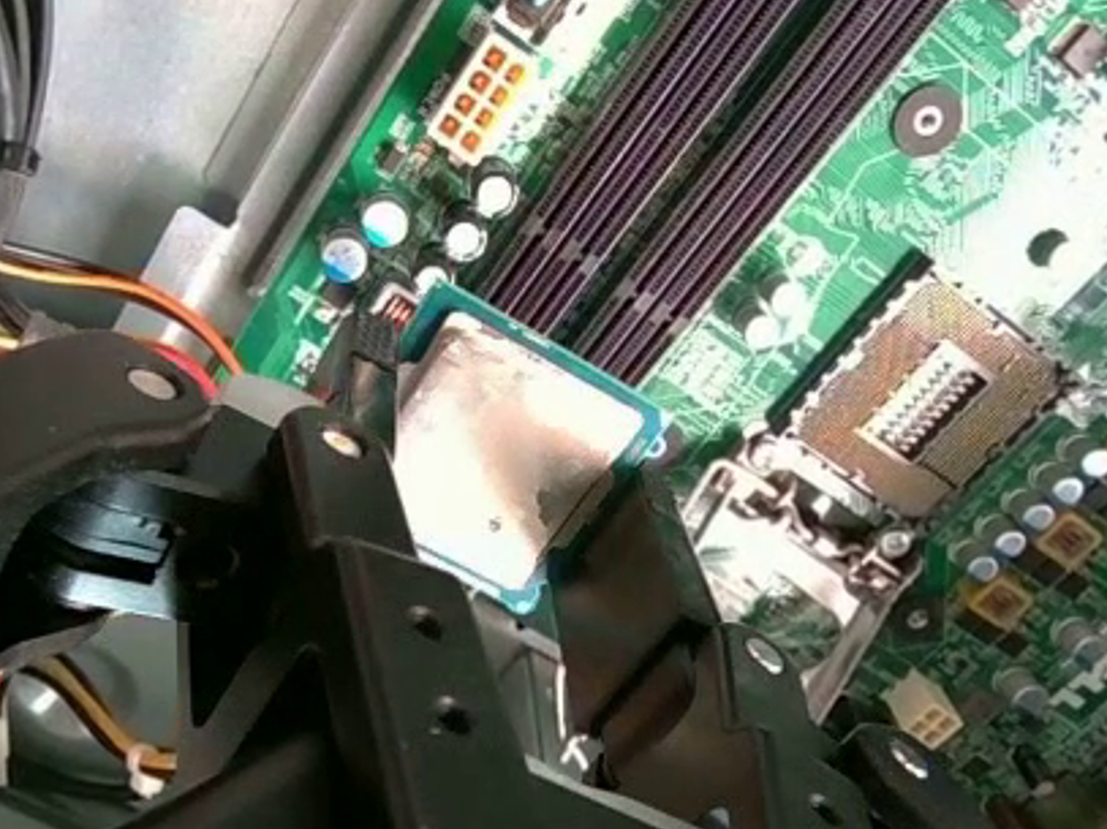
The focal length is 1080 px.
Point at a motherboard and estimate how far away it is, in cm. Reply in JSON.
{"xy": [1051, 129], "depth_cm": 18.5}
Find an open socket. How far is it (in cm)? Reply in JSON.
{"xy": [920, 384], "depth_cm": 20.7}
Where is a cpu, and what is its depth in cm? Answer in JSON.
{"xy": [518, 441], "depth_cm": 14.8}
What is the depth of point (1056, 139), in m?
0.185
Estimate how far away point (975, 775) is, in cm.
25.8
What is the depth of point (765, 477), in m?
0.217
